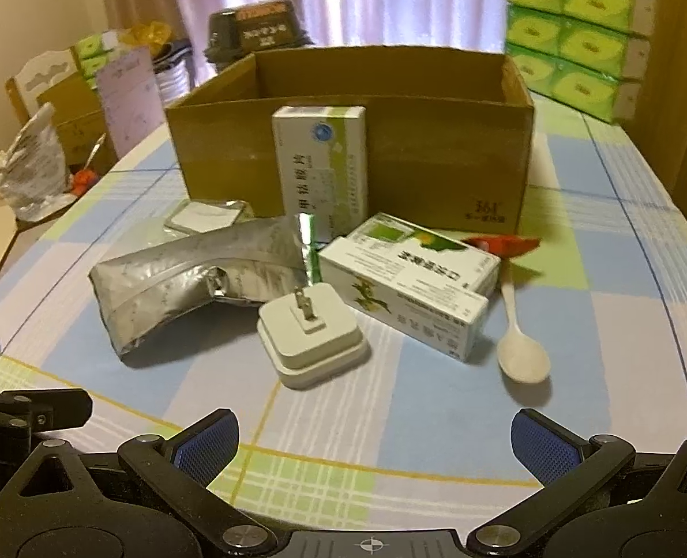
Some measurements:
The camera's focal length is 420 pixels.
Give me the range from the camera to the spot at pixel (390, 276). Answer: About 28.9 centimeters.
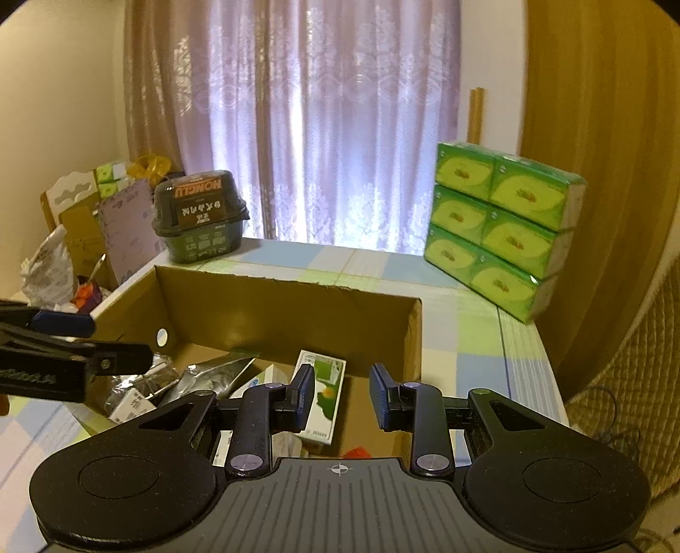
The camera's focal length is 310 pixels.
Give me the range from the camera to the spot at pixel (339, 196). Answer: About 149.9 centimeters.
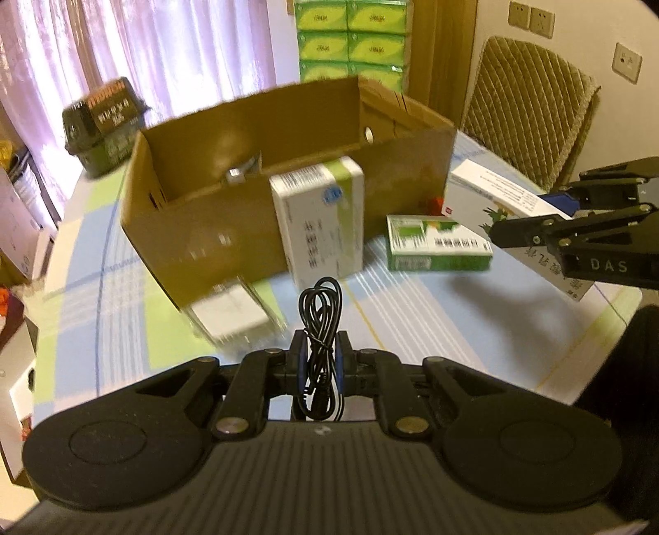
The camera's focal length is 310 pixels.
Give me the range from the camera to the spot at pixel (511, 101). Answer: About 71.9 centimeters.
